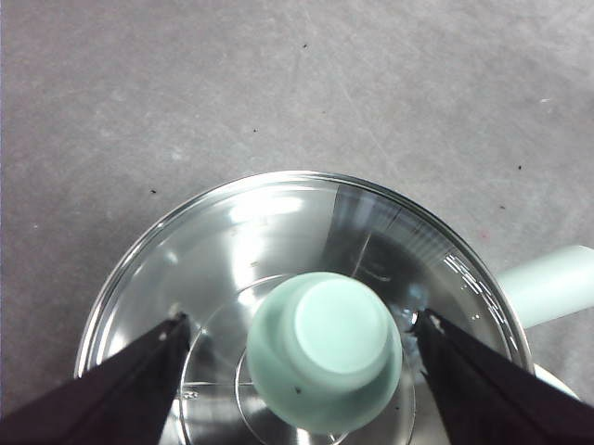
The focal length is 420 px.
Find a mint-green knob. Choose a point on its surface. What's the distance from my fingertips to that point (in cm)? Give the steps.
Where the fingertips would meet: at (307, 324), depth ≈ 12.3 cm
Mint-green knob: at (326, 348), depth ≈ 11.2 cm
Ahead = object depth − fingertip depth = 11.2 − 12.3 = -1.1 cm
Right of the fingertips ≈ 0.5 cm
Down from the fingertips ≈ 0.4 cm
Straight-line distance = √(ahead² + right² + down²) = √((-1.1)² + 0.5² + 0.4²) = 1.3 cm
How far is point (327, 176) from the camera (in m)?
0.188
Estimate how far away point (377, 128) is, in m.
0.397
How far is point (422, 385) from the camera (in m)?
0.183
